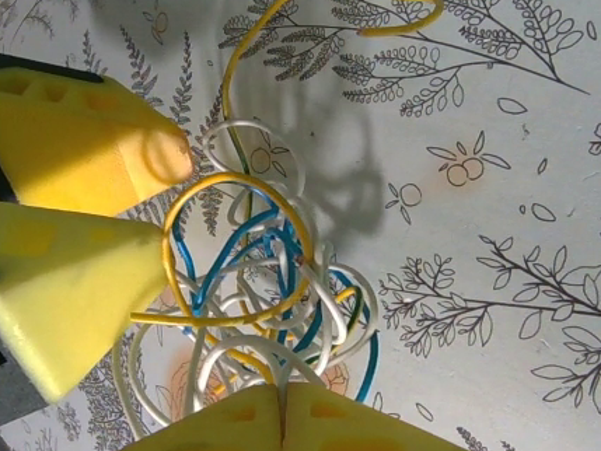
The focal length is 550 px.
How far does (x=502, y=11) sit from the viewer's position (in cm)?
11.8

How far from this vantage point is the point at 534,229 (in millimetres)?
117

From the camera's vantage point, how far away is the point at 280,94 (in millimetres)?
161

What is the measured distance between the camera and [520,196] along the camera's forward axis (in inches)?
4.65

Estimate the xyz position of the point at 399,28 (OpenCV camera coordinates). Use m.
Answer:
(0.024, -0.049, 0.134)

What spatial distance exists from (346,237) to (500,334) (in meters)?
0.045

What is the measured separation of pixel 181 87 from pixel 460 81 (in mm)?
103

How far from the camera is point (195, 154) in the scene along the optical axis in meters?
0.187

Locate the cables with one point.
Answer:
[258, 276]

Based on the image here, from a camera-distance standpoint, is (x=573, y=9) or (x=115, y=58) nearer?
(x=573, y=9)

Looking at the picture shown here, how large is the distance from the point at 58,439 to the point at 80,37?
0.192m

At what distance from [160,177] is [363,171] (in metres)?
0.059

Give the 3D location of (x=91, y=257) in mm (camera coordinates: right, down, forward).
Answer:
(-41, 6, 106)

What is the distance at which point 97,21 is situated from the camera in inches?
8.88

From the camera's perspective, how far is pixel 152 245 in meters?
0.116

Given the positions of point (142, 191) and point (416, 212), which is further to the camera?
point (142, 191)

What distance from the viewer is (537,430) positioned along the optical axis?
0.118 m

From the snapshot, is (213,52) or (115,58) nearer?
(213,52)
